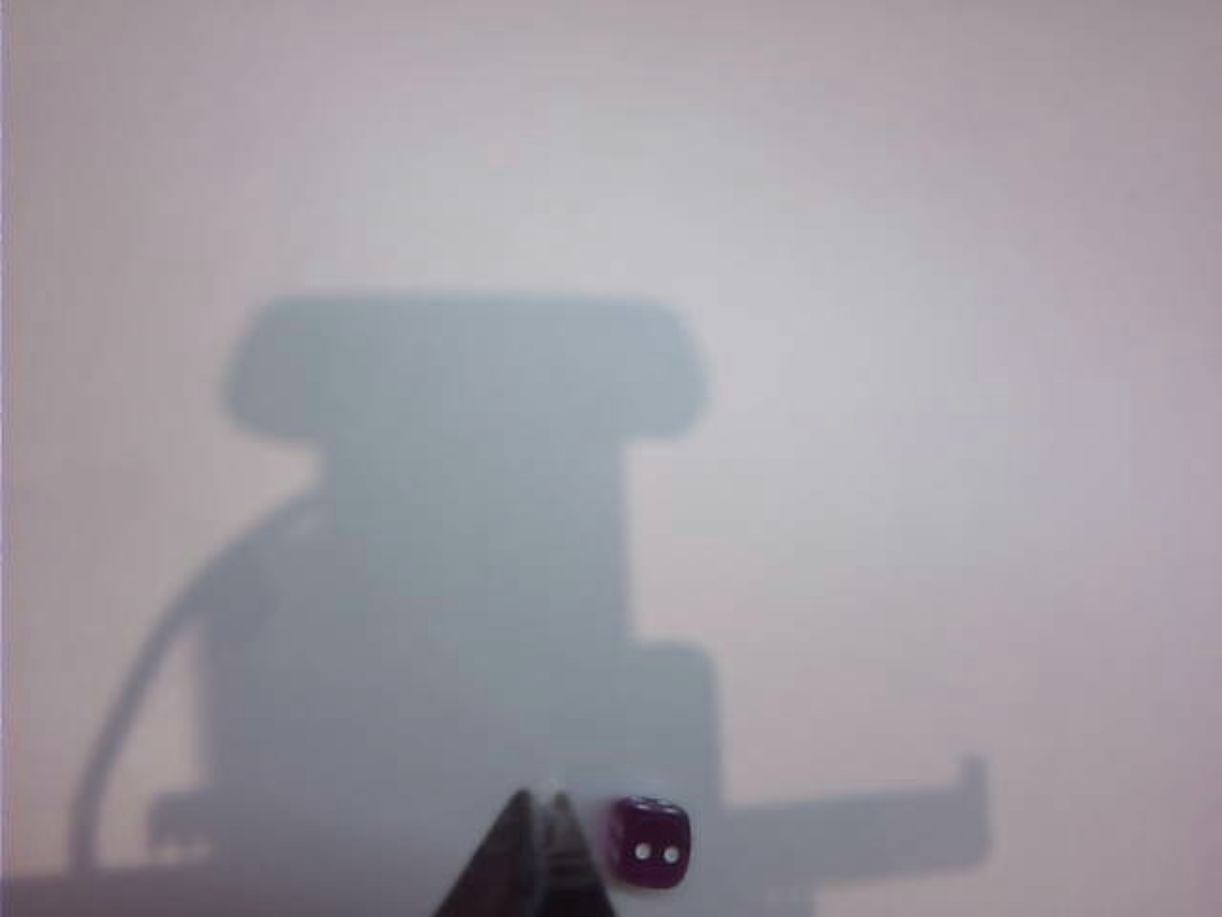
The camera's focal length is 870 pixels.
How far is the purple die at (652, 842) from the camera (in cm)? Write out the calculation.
True span ≈ 1.4 cm
Edges: (610, 842), (690, 842)
Apparent span = 690 − 610 = 80 px
Depth = focal length × true span ÷ apparent span = 870 × 1.4 ÷ 80 = 15.2 cm
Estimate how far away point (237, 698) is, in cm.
14.9
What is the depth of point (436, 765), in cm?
15.4
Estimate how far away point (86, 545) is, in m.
0.147
